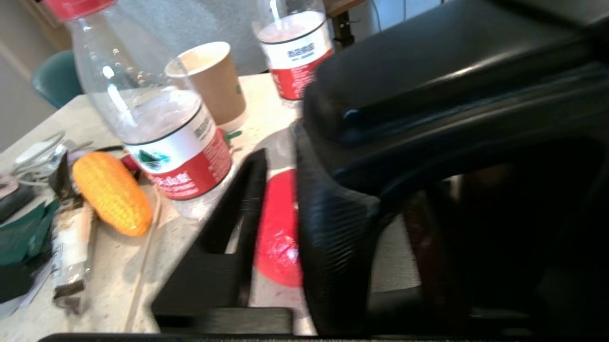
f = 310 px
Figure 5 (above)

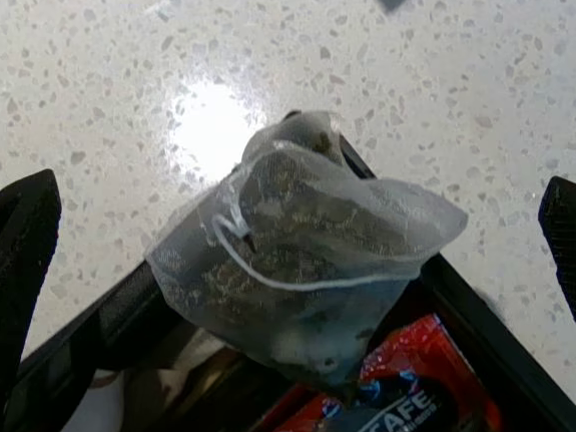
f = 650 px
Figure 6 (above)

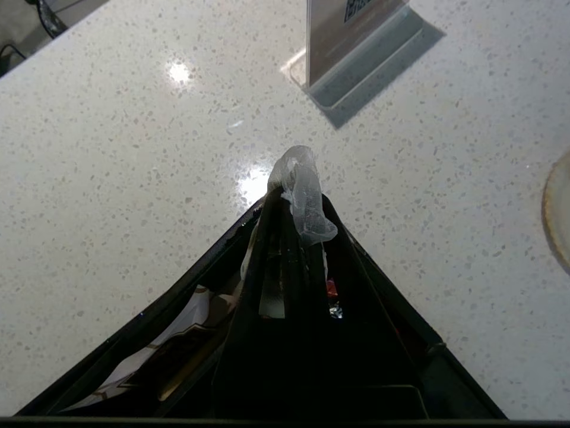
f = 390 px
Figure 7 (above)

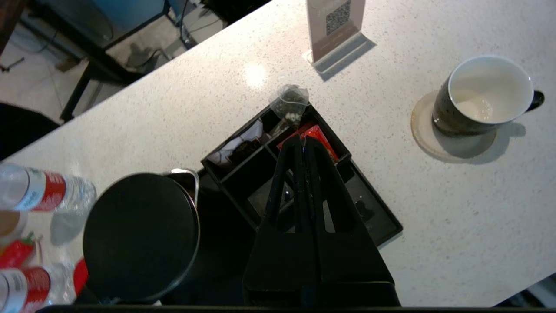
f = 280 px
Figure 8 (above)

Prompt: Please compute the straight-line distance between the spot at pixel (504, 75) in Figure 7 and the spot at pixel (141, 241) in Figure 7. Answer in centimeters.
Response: 29.7 cm.

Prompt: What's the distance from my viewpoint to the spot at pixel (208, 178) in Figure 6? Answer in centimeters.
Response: 23.4 cm.

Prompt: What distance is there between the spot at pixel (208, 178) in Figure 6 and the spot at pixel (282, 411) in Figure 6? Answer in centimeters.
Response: 9.8 cm.

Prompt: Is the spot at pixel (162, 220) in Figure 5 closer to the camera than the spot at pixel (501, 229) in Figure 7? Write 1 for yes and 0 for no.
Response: 0

